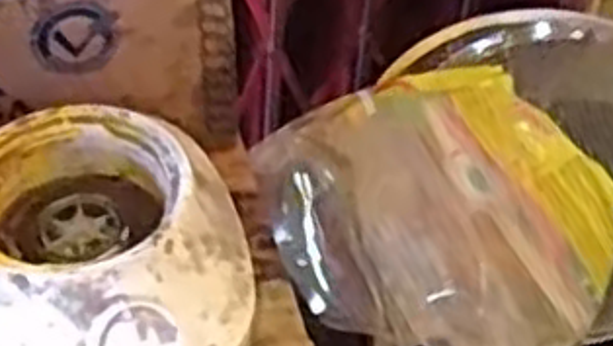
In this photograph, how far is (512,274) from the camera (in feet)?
2.629

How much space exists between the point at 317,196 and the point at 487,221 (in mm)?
137

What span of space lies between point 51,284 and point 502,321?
1.029 feet

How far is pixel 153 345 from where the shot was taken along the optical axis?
1.821ft

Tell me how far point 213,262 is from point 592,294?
36.9 cm

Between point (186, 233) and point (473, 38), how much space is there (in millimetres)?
487

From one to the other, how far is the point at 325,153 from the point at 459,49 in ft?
0.632

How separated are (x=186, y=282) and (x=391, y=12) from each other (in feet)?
2.925

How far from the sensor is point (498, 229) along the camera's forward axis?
0.812 m

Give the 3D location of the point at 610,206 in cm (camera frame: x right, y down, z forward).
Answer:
(23.5, 2.6, 92.9)

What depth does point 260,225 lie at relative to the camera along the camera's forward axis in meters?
0.805

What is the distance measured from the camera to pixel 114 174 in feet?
2.122

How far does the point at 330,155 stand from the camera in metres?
0.874

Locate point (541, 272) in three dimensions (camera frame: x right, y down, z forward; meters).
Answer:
(0.162, 0.069, 0.823)

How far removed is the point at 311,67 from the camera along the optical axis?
143.2 centimetres

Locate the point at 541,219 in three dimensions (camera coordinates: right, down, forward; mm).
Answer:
(168, 34, 855)

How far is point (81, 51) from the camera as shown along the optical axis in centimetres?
74.4

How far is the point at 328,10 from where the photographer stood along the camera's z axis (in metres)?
1.389
